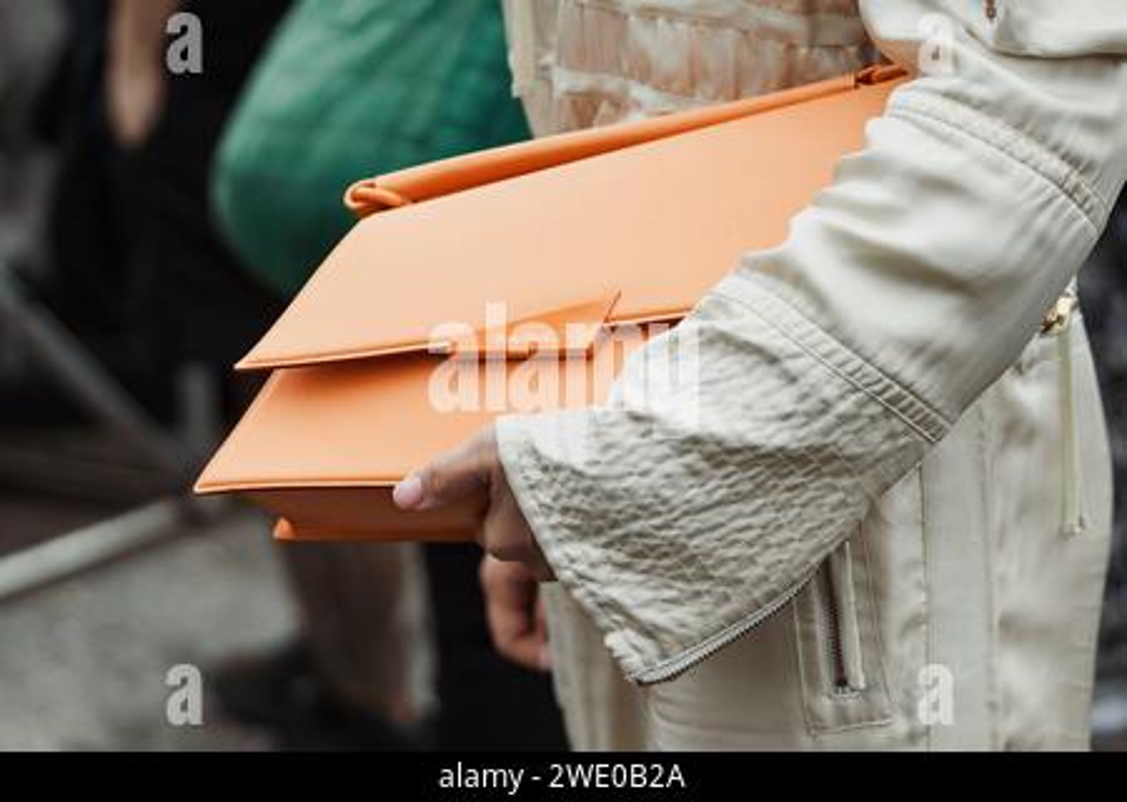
- Which one is more in the foreground, the spot at <311, 116> or the spot at <1030, 369>?
= spot at <1030, 369>
- How far from the orange leather document holder at <512, 294> is the silver zipper at <717, 640>? (Unit: feet) Number only.
= 0.6
- Judging from the image, how far is the spot at <1030, 369> from the spot at <644, 522>? (Unit: feet) Number only.
= 0.7
- How far is the spot at <885, 545> located from the spot at <311, 116>? (Unit: feet) Number only.
= 1.7
- Estimate the distance from the camera to the orange leather document holder. (Unit: feet) Number only.
= 4.3
